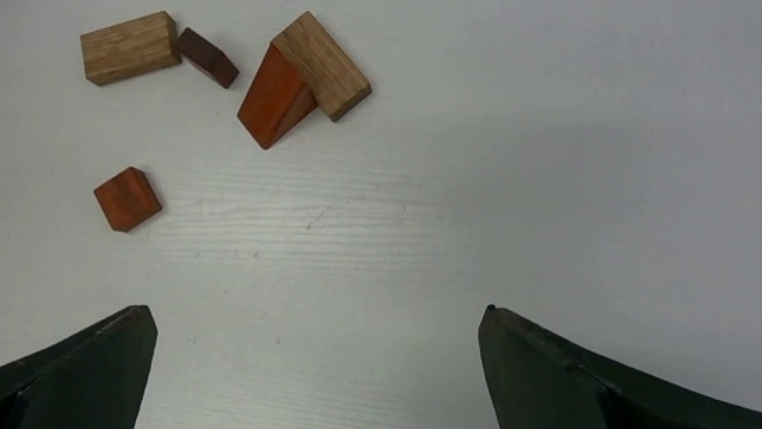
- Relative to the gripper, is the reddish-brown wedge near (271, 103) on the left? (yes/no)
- Yes
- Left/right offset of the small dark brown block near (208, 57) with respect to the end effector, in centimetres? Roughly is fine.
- Left by 6 cm
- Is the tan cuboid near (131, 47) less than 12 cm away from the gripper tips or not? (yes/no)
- No
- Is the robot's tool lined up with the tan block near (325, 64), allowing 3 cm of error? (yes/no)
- No
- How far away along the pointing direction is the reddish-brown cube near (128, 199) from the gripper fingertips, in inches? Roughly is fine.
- 6 in
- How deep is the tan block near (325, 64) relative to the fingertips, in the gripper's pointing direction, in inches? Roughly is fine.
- 8 in
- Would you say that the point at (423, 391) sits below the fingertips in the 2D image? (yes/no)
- Yes
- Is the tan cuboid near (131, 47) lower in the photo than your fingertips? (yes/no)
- No
